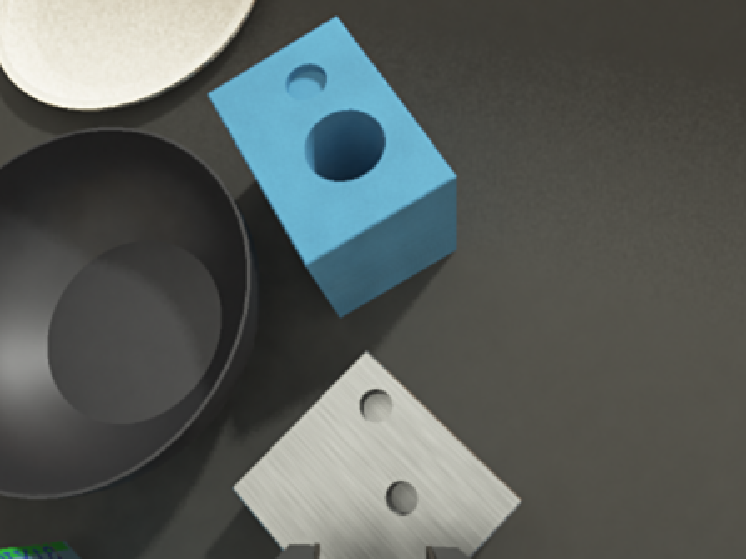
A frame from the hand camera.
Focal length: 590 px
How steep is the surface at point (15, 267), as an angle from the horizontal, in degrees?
Around 50 deg
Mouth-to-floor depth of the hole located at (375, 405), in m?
Around 0.009 m
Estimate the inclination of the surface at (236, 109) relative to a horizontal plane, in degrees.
Around 0 deg
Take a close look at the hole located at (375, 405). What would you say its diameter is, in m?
Around 0.010 m
